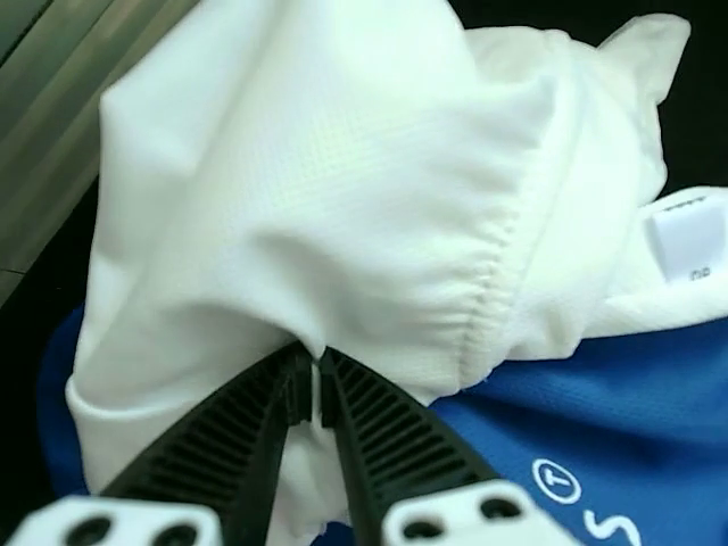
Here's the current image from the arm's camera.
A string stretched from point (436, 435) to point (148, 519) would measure 5.2 centimetres.
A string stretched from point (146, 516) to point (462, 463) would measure 5.4 centimetres.
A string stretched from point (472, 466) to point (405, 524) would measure 2.0 centimetres.
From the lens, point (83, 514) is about 7.8 centimetres away.
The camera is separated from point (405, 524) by 7.9 centimetres.
